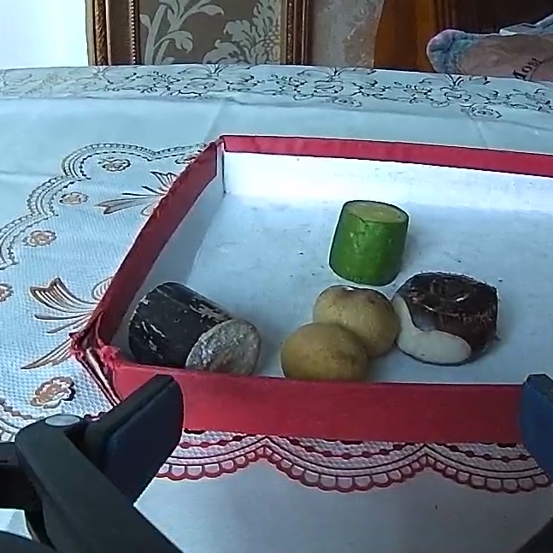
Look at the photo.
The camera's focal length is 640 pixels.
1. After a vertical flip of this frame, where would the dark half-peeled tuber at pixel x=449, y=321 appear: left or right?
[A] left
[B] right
B
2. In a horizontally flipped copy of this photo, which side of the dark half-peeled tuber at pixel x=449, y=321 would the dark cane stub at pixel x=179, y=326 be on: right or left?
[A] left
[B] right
B
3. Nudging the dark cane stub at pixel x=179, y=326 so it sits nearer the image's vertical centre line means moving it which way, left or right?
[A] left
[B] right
B
